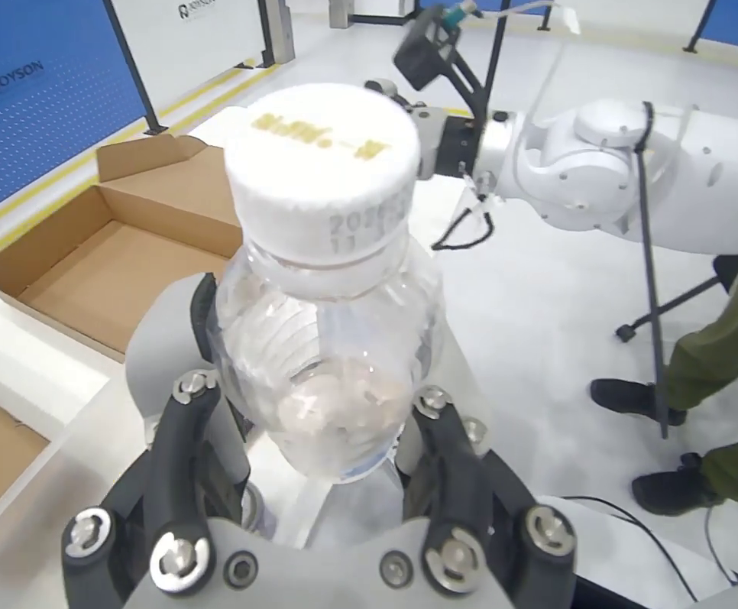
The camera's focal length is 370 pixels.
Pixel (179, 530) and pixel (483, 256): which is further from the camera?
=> Probably pixel (483, 256).
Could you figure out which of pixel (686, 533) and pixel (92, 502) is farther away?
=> Pixel (686, 533).
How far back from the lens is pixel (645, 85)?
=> 3.011 m.
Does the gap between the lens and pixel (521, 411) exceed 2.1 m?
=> Nope.
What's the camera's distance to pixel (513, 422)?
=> Maybe 1.156 m.
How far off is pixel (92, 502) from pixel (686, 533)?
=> About 1.347 m, straight-line.
